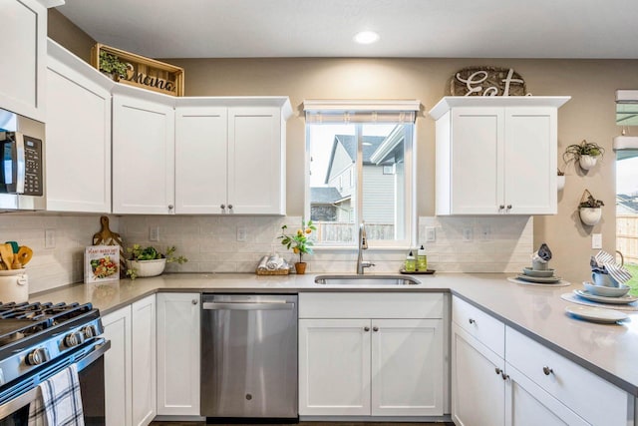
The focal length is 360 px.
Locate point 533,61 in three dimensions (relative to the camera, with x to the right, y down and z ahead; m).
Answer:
(1.71, -1.20, 2.90)

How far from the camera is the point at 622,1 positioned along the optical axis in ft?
7.04

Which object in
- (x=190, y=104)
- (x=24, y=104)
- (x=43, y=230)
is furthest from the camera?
(x=190, y=104)

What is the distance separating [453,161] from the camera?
2561mm

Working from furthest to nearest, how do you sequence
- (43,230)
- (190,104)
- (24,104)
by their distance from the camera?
(190,104) > (43,230) > (24,104)

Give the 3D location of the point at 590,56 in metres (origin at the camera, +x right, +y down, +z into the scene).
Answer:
(2.12, -1.22, 2.85)

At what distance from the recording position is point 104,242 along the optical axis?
8.52 feet

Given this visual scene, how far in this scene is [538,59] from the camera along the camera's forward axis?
2900 mm

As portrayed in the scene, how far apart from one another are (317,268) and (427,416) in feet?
4.03

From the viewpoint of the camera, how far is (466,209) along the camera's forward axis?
2562mm

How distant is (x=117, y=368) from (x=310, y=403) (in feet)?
3.69

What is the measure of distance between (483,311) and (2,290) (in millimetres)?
2226

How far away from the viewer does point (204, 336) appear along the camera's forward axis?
7.36 ft

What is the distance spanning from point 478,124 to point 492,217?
77 centimetres

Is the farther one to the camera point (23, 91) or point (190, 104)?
point (190, 104)

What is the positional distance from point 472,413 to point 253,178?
6.34 feet

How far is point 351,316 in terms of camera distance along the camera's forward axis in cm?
227

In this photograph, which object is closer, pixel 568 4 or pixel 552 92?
pixel 568 4

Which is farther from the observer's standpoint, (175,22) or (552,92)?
(552,92)

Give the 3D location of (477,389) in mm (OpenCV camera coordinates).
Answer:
(816, 911, 1884)

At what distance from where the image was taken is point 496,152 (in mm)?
2539

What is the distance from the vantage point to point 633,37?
256cm

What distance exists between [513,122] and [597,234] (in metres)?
1.20
